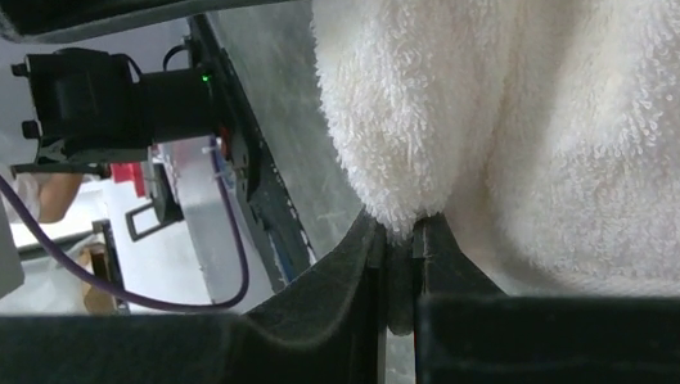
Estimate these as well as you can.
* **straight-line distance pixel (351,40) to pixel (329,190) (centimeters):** 20.9
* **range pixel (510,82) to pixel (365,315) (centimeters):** 8.9
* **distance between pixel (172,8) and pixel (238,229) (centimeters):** 46.0
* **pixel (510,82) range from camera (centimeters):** 13.9
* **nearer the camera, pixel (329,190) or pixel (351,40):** pixel (351,40)
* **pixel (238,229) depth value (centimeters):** 58.0
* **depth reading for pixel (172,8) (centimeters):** 13.0
